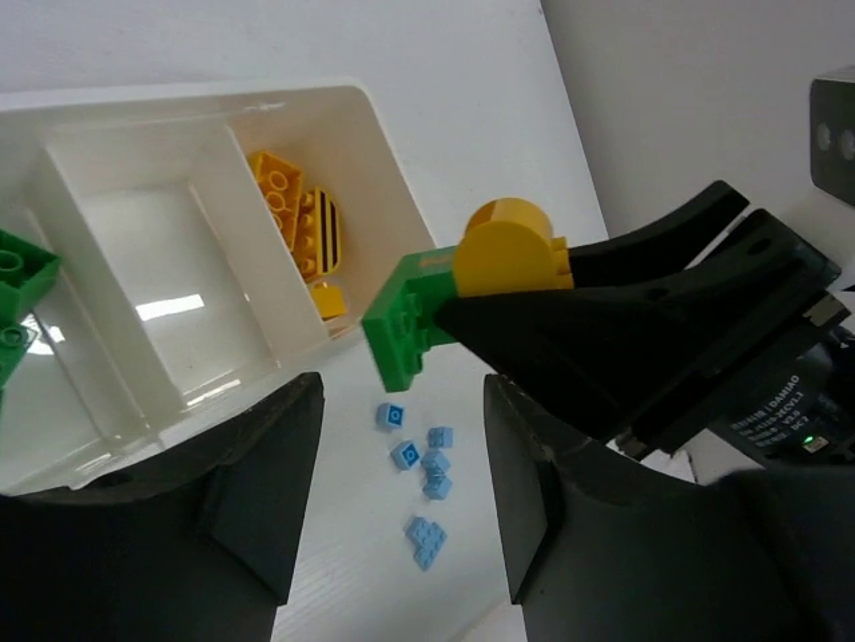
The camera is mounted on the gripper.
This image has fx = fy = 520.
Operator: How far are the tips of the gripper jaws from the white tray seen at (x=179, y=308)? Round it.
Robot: 0.21m
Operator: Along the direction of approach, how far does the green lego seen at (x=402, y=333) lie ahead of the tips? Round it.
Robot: 0.04m
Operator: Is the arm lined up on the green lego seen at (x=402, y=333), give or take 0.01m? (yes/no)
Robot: no
